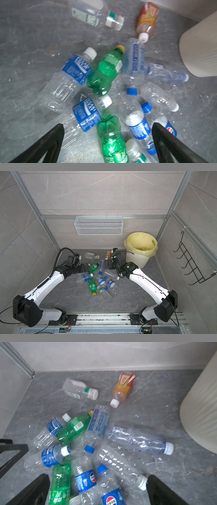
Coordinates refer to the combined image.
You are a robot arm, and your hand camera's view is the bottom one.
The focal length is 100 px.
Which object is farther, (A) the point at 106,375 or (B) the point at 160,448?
(A) the point at 106,375

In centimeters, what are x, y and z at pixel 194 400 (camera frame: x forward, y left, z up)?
(28.6, -21.9, 5.7)

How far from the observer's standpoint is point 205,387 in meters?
0.243

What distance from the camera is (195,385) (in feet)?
0.957

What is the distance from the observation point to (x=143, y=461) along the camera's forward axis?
1.101 ft

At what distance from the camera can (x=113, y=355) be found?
18.02 inches

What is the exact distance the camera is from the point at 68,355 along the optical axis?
0.491m

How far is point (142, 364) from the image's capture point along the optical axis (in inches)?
18.50

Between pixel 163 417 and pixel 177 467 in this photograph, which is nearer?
pixel 177 467

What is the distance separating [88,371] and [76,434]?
0.329 meters

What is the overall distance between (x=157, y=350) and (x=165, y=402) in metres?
0.196

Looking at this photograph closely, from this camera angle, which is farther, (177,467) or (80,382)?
(80,382)

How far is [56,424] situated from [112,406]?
0.736ft

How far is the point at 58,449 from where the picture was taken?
348 mm

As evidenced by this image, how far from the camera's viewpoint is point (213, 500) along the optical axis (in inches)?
11.26

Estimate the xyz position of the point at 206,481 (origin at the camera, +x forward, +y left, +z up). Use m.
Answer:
(0.300, -0.254, -0.142)

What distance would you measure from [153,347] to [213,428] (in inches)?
12.87
